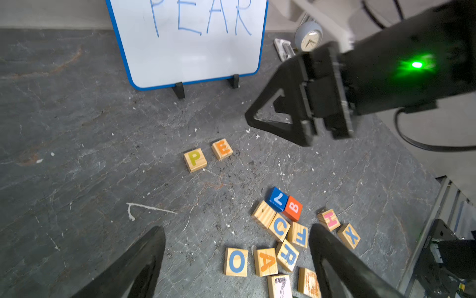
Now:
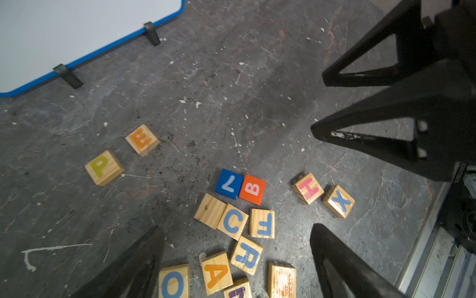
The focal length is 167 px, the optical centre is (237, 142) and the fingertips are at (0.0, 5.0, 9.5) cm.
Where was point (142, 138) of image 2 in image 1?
[223, 148]
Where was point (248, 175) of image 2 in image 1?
[291, 196]
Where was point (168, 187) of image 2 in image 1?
[234, 188]
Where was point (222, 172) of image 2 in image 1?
[274, 189]
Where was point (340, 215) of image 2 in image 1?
[350, 246]
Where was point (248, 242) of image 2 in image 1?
[289, 245]
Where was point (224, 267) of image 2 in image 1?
[272, 258]
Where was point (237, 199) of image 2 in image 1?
[283, 212]
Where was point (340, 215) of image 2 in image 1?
[350, 245]
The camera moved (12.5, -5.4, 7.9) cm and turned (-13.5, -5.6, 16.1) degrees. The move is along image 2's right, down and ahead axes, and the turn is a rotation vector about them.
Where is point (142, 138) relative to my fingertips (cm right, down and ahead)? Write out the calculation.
Match in image 1: (223, 148)
Lens distortion: small
Without the rotation = (223, 148) rotated by (13.5, 5.6, -16.1) degrees = (236, 110)
Shift in x = 236 − 142 = 94 px
Pixels from centre = 236 − 237 = -1 px
Depth = (focal length × move right − pixels from centre × move ahead) ÷ shift = (167 × 12.5 − (-1) × 7.9) ÷ 94 = (2087.5 − (-7.9)) ÷ 94 = 2095.4 ÷ 94 = 22.3 cm
Right of the camera = (x − centre x) × depth ÷ focal length = (142 − 237) × 22.3 ÷ 167 = -12.7 cm
Down from the camera = (y − centre y) × depth ÷ focal length = (138 − 142) × 22.3 ÷ 167 = -0.5 cm
Offset = (right, down, depth) − fingertips = (-12.7, -0.5, 22.3) − (0.0, 5.0, 9.5) = (-12.7, -5.5, 12.8) cm
Would the fingertips close on that exact spot? no
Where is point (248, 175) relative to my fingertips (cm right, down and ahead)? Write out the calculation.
Match in image 1: (291, 196)
Lens distortion: small
Without the rotation = (291, 196) rotated by (13.5, 5.6, -16.1) degrees = (315, 138)
Shift in x = 315 − 248 = 67 px
Pixels from centre = 315 − 237 = 78 px
Depth = (focal length × move right − pixels from centre × move ahead) ÷ shift = (167 × 12.5 − 78 × 7.9) ÷ 67 = (2087.5 − 616.2) ÷ 67 = 1471.3 ÷ 67 = 22.0 cm
Right of the camera ≈ 1.4 cm
Down from the camera ≈ 4.1 cm
Offset = (right, down, depth) − fingertips = (1.4, 4.1, 22.0) − (0.0, 5.0, 9.5) = (1.4, -0.9, 12.5) cm
Would the fingertips close on that exact spot? no
